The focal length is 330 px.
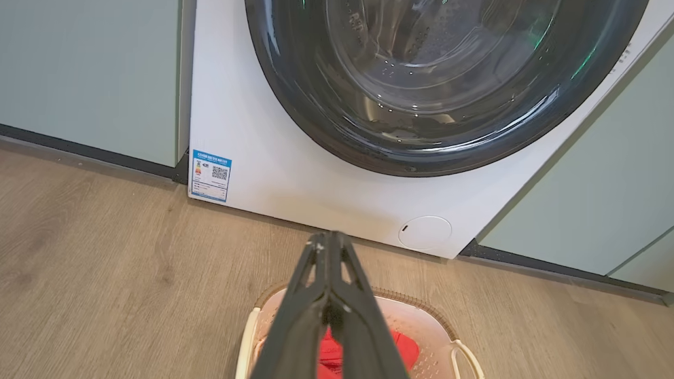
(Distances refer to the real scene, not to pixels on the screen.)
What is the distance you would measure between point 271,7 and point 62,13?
0.981 feet

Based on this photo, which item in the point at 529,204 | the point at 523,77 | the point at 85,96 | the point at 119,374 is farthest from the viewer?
the point at 529,204

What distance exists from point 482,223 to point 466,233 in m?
0.04

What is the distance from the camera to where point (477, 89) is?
1.647 ft

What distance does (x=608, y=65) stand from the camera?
0.44 metres

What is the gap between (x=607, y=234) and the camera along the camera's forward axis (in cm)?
75.1

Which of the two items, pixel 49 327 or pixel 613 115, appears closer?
pixel 49 327

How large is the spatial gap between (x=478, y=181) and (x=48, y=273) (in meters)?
0.73

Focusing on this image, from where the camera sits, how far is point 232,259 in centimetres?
61.9

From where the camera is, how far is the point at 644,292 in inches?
37.21

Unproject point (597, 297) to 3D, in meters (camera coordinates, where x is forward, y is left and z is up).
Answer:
(0.905, -0.736, -0.306)

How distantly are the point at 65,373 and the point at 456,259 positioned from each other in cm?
77.8

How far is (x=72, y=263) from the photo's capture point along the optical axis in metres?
0.52

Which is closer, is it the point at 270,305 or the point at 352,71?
the point at 270,305

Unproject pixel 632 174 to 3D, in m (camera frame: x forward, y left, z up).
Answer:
(0.631, -0.579, 0.030)

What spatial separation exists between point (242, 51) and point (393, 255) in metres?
0.52

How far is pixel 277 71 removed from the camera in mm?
458

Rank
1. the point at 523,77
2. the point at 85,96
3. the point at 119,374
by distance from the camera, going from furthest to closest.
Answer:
1. the point at 85,96
2. the point at 523,77
3. the point at 119,374

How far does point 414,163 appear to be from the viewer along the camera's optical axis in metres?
0.55

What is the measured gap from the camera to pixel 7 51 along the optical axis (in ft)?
1.58

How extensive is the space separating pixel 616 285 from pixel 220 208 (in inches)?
43.06

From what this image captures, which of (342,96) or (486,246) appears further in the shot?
(486,246)

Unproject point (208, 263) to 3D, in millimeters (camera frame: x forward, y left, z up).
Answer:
(595, 232, -134)
